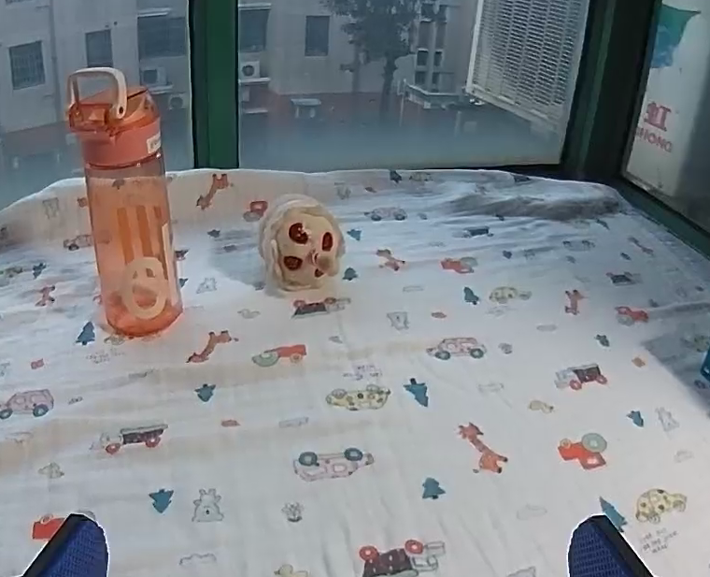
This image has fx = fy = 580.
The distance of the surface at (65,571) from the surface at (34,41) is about 66 centimeters.
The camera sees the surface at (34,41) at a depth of 55 centimeters.
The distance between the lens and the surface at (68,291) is 55 centimeters.
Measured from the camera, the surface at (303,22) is 67 centimeters away.
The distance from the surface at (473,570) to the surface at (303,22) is 63 centimeters.
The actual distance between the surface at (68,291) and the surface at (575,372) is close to 50 centimeters.
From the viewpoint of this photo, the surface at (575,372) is 48 centimeters away.
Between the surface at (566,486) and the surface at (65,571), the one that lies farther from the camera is the surface at (566,486).
